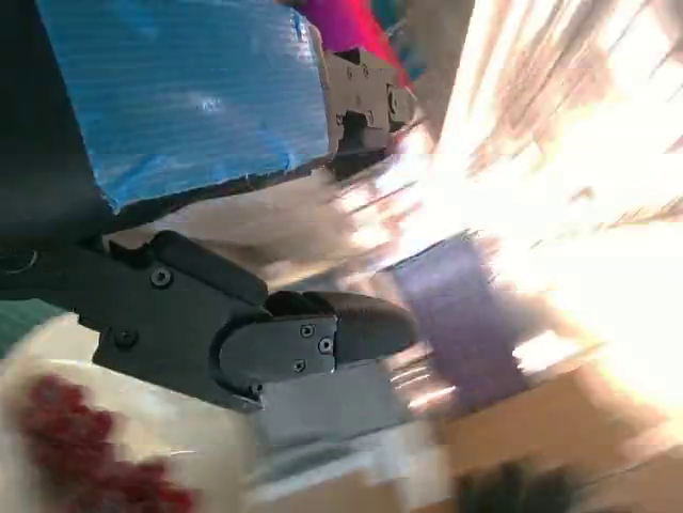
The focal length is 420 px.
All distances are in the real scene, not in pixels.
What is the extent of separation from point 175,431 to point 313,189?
174.3 cm

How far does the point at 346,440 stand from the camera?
1087 millimetres

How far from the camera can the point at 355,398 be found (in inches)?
42.33

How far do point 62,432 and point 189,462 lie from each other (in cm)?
13.1

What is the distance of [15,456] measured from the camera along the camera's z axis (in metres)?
0.224

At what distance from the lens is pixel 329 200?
89.87 inches

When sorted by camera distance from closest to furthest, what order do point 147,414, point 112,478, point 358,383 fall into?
point 112,478, point 147,414, point 358,383

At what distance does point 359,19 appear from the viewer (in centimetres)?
186.6

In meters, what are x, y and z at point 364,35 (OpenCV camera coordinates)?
(0.109, -0.996, 1.857)

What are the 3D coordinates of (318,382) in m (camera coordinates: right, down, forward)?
(-0.056, 0.320, 1.093)

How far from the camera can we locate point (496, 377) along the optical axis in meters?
1.390

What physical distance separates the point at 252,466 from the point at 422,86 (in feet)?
17.277

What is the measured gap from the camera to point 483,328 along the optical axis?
136.5 centimetres

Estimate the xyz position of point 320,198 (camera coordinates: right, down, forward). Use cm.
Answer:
(-10.1, -31.7, 218.5)

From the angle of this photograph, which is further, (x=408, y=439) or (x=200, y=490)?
(x=408, y=439)

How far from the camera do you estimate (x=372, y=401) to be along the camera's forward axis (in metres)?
1.066

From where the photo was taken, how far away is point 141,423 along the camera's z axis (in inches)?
12.58

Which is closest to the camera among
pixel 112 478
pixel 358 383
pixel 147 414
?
pixel 112 478

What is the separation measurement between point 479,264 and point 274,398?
0.745m

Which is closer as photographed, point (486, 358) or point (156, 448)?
point (156, 448)

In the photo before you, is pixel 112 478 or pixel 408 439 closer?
pixel 112 478

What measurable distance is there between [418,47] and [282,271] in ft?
15.231

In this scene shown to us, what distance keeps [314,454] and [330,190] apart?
133.3 centimetres
